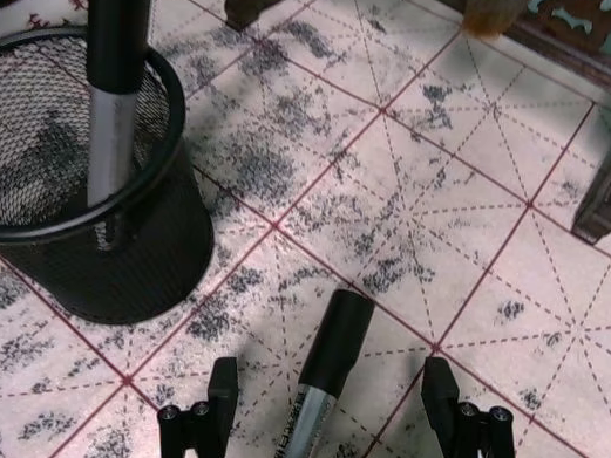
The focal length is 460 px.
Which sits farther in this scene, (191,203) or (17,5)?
(17,5)

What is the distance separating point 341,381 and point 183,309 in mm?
80

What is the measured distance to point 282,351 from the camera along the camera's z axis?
0.208m

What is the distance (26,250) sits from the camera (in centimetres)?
14.4

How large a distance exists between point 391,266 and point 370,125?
88 mm

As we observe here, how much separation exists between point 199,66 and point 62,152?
97mm

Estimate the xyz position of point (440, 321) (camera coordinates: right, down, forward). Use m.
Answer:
(0.064, 0.044, 0.216)

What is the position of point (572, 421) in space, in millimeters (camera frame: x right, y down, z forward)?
(116, 83, 196)

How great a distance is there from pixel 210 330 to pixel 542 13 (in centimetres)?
21.9

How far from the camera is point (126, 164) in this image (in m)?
0.179

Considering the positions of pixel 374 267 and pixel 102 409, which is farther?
pixel 374 267

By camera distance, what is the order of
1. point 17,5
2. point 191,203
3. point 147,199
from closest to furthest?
1. point 147,199
2. point 191,203
3. point 17,5

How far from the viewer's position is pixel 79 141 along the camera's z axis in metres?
0.250

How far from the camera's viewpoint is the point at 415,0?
0.320 metres

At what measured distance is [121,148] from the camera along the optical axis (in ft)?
0.565

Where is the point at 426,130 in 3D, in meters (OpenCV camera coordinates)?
(0.070, -0.057, 0.266)

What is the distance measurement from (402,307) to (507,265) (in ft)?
0.195

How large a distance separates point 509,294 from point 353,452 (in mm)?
106

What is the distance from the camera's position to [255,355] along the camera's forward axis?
20.7cm

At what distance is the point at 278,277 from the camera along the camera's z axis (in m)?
0.224

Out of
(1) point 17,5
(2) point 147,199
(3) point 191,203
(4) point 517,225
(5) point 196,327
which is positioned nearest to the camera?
(2) point 147,199

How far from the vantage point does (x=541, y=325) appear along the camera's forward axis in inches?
8.52

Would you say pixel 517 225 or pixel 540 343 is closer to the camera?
pixel 540 343
